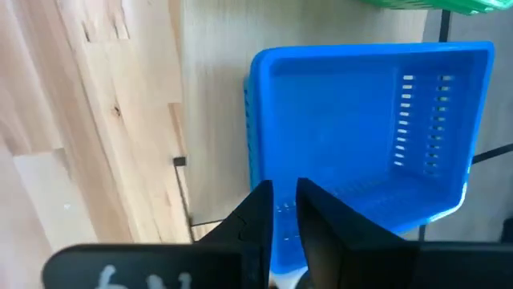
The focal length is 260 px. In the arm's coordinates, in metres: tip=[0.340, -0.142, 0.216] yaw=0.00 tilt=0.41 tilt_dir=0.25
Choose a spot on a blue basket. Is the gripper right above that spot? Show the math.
Blue basket: pixel (364, 111)
Going straight down, the gripper lands at: (230, 146)
Gap right in the image ≈ 0.113 m
Gap up in the image ≈ 0.017 m
Image right, in the arm's axes = (cos(yaw), sin(yaw)) = (cos(0.00), sin(0.00)) = (1.000, 0.000)
Image up, in the arm's axes = (-sin(yaw), cos(yaw)) = (0.000, 1.000)
Move = gap right × image right + gap up × image up = 0.113 × (1.000, 0.000) + 0.017 × (0.000, 1.000) = (0.113, 0.017) m
New position = tip + move = (0.340, -0.142) + (0.113, 0.017) = (0.453, -0.125) m
Length of the move = √(0.113² + 0.017²) = 0.114 m
Lined up (within 0.02 m)? 0.114 ≥ 0.02, so no
